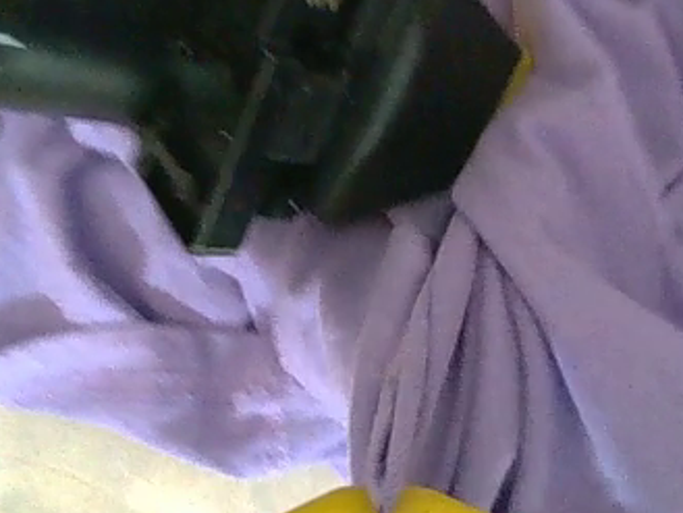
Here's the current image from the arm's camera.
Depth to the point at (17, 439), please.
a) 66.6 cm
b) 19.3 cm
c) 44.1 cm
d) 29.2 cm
d)
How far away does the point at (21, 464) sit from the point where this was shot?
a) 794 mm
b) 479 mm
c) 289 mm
c)
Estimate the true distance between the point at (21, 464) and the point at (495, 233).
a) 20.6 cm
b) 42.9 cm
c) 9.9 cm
a)
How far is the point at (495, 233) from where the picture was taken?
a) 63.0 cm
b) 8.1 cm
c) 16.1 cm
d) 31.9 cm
c)
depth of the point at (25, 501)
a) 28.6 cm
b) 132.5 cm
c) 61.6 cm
a)
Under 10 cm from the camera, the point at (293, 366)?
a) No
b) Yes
a)
